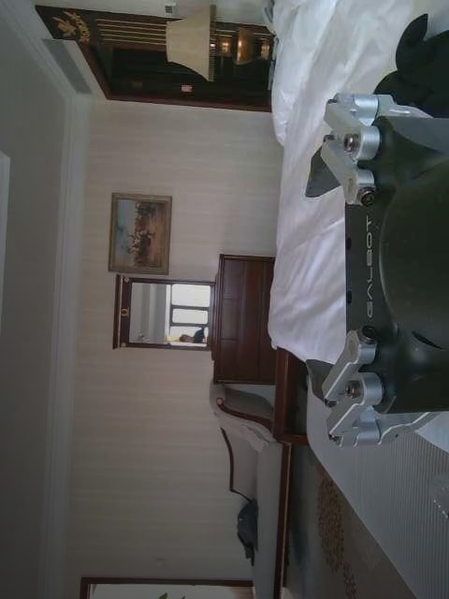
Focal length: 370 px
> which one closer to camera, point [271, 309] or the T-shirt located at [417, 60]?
The nearer one is the T-shirt located at [417, 60].
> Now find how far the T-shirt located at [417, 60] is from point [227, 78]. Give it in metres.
About 3.68 m.
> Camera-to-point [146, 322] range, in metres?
3.73 m, roughly.
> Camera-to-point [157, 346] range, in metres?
3.71 m or so.
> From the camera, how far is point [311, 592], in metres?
Depth: 2.95 m.
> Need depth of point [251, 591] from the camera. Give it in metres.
I'd estimate 4.12 m.
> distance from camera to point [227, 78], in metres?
Point [227, 78] sits about 3.65 m away.
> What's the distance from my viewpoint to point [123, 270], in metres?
Around 3.76 m.
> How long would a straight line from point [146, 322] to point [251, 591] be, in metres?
Roughly 3.27 m.
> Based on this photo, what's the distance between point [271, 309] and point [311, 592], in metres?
About 2.64 m.
